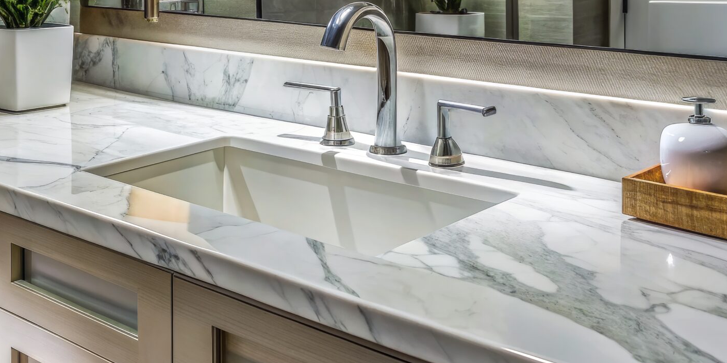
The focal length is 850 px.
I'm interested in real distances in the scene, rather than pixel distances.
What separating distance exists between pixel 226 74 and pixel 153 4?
27 centimetres

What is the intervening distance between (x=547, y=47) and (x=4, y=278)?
0.90m

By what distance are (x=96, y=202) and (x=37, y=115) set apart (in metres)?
0.73

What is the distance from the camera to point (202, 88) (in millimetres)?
1871

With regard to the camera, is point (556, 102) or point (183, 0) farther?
point (183, 0)

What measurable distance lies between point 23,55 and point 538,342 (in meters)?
1.42

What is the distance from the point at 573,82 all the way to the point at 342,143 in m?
0.41

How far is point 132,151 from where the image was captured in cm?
145

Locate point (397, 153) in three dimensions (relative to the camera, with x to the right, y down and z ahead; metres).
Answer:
(0.06, -0.05, 1.38)

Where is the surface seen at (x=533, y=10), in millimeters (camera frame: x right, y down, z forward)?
(259, -261, 1289)

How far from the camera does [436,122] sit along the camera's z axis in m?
1.43

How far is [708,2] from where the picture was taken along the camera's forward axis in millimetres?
1120

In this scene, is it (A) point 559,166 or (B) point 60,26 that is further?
(B) point 60,26

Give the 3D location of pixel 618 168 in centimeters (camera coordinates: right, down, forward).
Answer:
(37, -2, 123)

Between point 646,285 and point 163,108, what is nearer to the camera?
point 646,285

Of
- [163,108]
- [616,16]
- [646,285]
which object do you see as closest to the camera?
[646,285]

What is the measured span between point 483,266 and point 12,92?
1276 millimetres

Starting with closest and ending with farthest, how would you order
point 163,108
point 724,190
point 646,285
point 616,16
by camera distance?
point 646,285 → point 724,190 → point 616,16 → point 163,108

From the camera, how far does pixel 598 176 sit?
1.26 meters

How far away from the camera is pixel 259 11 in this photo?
5.73 ft

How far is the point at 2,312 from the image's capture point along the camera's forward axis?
1.30 meters

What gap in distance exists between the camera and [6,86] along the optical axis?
179 centimetres

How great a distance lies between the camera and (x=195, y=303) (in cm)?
99
